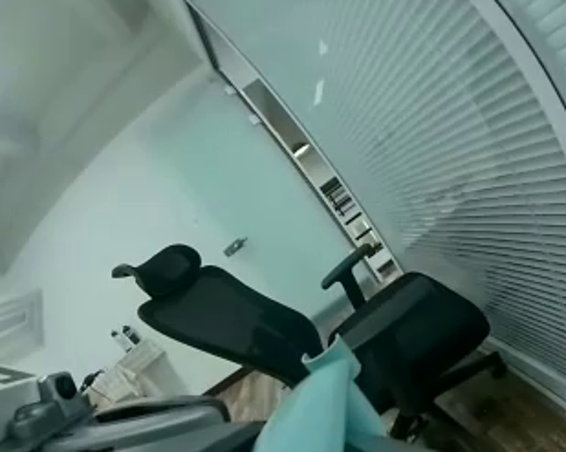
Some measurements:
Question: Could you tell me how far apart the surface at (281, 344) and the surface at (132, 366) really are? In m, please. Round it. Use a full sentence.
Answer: The distance separating the surface at (281, 344) and the surface at (132, 366) is roughly 1.8 m.

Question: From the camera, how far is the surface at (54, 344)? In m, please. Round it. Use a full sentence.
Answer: The camera's distance to the surface at (54, 344) comes out to 2.3 m.

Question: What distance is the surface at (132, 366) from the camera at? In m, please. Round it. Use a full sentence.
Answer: The surface at (132, 366) has a depth from the camera of 1.9 m.

